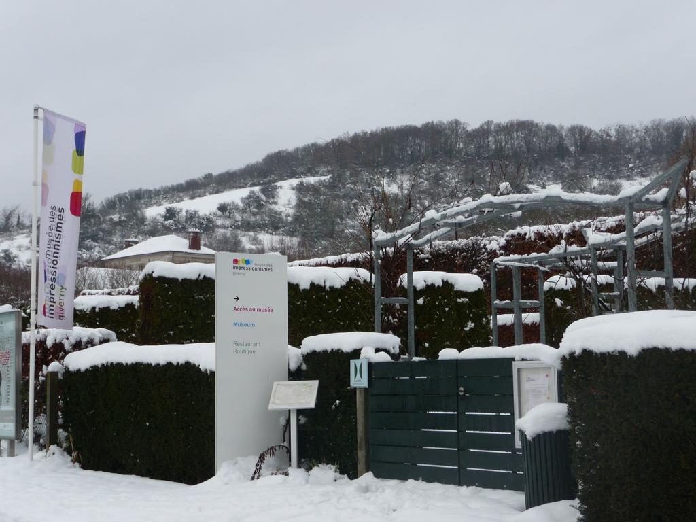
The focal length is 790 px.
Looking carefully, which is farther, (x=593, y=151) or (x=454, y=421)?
(x=593, y=151)

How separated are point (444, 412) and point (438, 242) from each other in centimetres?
1649

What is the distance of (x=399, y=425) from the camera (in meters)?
8.93

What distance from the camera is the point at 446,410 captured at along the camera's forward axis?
8484mm

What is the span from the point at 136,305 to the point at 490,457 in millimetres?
11278

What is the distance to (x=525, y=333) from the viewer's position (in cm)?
1917

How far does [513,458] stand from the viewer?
306 inches

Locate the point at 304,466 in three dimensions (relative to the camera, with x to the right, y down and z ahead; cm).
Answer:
(-53, 252, 973)

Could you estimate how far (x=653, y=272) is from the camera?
859 centimetres

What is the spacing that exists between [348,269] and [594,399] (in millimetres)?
9659

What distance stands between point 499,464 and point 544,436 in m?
1.70

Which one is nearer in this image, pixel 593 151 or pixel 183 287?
pixel 183 287

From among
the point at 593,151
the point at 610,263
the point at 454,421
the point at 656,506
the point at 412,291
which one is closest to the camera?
the point at 656,506

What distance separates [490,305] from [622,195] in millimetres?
11217

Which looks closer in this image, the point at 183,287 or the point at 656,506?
the point at 656,506

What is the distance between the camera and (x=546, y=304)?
17.6 metres

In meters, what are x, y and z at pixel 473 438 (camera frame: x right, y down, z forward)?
(1.29, 1.83, 8.17)

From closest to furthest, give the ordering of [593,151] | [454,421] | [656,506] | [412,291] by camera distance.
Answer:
[656,506]
[454,421]
[412,291]
[593,151]

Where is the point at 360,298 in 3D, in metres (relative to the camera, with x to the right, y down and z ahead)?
(0.24, 0.70, 14.92)

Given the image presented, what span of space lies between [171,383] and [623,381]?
6554 millimetres

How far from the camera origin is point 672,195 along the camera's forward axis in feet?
27.2

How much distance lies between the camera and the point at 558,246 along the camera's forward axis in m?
13.4

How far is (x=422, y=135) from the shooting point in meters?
56.3
